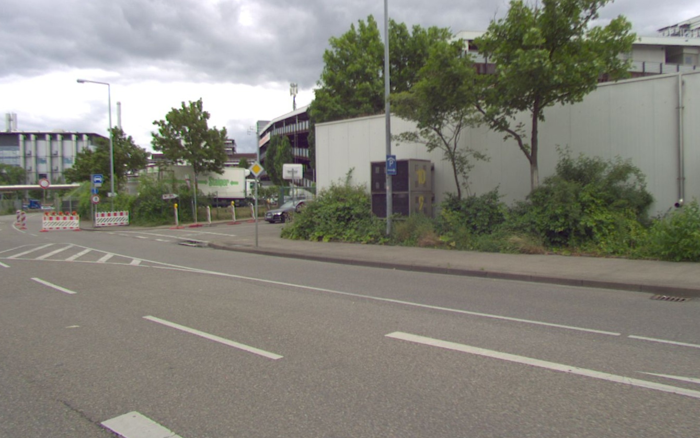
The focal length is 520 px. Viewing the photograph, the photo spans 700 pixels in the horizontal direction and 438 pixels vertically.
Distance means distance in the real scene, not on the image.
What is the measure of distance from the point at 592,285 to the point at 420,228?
23.4 ft

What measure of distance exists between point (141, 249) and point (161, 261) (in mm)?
5023

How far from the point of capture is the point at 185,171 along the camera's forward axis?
42222 millimetres

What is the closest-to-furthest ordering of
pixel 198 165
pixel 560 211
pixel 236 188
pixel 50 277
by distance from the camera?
pixel 50 277 → pixel 560 211 → pixel 198 165 → pixel 236 188

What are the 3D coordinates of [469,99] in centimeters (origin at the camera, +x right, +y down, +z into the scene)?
(328, -318, 1403)

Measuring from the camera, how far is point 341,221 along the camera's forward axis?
62.3ft

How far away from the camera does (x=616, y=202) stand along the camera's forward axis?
13.8 meters

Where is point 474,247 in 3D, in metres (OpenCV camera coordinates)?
(3.48, 0.77, 14.43)

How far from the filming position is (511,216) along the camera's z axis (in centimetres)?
1496

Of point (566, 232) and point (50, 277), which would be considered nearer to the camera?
point (50, 277)

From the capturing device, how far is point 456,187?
18.4m

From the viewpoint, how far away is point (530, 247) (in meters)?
13.1

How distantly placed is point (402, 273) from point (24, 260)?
11.0m

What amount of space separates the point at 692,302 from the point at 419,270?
5.54 metres

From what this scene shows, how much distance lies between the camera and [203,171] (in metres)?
43.2

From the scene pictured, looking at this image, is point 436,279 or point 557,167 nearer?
point 436,279

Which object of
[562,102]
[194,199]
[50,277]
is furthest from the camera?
[194,199]

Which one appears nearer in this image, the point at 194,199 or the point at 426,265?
the point at 426,265

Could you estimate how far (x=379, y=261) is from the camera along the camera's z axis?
13.1 m

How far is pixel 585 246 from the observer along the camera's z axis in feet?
41.4

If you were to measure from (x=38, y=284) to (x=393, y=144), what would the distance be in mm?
13205

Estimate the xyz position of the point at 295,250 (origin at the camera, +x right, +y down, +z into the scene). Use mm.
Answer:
(-1700, 937, 16319)

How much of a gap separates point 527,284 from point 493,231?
19.5 ft
